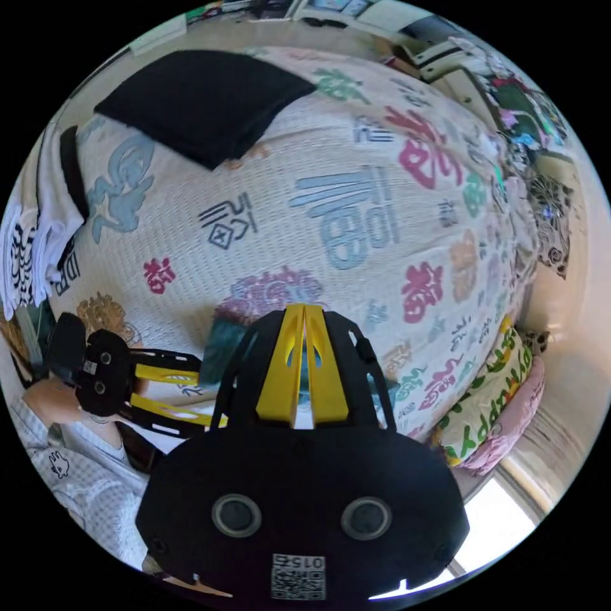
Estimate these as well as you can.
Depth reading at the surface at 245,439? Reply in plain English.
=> Roughly 1.8 inches from the viewpoint.
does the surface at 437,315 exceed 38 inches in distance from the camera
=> nope
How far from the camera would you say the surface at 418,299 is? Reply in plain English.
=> Its depth is about 14.6 inches.
